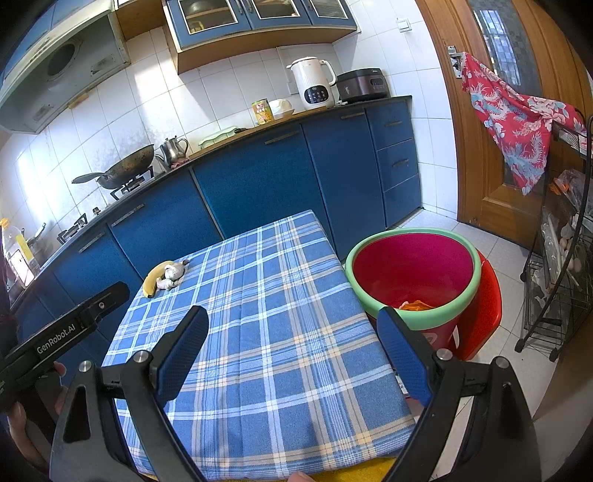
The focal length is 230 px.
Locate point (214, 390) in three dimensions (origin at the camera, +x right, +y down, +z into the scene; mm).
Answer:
(-107, 194, 246)

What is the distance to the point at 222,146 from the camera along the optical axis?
2.370ft

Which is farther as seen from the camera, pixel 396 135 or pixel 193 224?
pixel 396 135

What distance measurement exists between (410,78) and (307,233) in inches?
47.66

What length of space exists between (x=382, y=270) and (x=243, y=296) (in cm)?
30.7

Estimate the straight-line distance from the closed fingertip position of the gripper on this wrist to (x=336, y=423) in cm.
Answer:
15.7

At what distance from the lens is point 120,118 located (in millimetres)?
830

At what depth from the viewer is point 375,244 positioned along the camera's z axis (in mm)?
458

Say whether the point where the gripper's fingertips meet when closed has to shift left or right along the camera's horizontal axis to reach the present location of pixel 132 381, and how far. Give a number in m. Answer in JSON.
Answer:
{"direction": "left", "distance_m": 0.058}

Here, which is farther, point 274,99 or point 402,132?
point 274,99

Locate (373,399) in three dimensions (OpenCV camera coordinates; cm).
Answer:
(8.1, 16.0, 18.6)

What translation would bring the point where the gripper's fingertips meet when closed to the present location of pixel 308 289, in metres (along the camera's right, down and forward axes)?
(0.021, 0.035, 0.234)

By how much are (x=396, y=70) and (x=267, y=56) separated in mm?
796

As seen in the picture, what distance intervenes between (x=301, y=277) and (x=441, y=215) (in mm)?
1344

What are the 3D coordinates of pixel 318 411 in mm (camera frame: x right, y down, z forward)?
(25, 176, 194)

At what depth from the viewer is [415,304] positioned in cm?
47.0

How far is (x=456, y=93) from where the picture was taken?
0.729 metres

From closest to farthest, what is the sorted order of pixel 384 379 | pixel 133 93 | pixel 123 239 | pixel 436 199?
1. pixel 384 379
2. pixel 123 239
3. pixel 133 93
4. pixel 436 199

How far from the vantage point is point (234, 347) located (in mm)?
304

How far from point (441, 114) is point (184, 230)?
4.607 ft

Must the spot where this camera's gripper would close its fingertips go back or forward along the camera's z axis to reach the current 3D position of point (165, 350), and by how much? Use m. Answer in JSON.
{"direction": "back", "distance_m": 0.056}

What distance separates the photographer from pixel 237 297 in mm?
401

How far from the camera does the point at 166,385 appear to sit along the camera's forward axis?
0.209ft

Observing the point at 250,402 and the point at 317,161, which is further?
the point at 317,161

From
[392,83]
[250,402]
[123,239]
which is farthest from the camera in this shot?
[392,83]

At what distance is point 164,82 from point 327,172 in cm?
106.3

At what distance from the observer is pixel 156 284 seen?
531 mm
